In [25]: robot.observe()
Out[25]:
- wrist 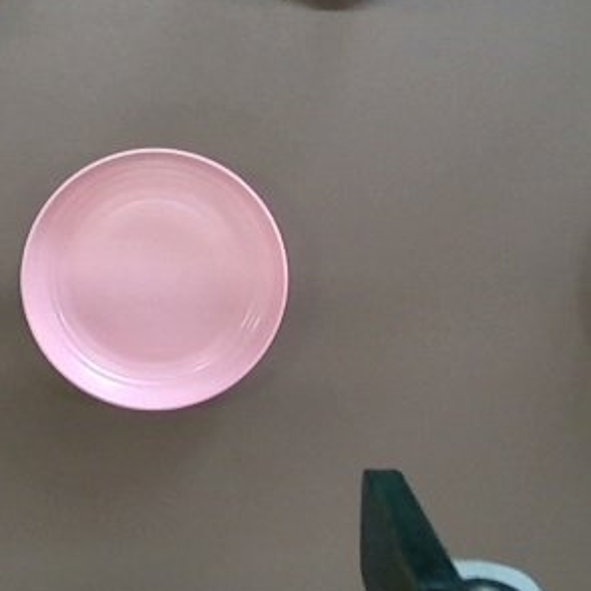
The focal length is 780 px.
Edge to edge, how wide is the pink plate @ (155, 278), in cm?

19.9 cm.

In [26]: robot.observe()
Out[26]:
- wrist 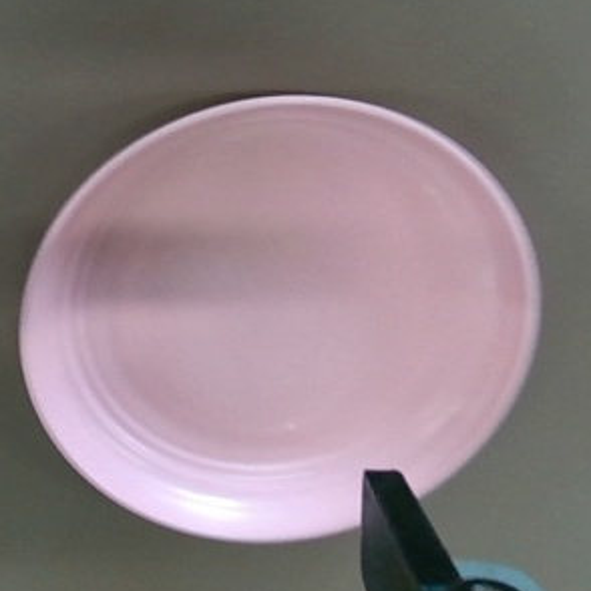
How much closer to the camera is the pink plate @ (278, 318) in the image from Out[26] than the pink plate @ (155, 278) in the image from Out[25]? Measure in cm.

27.9 cm.

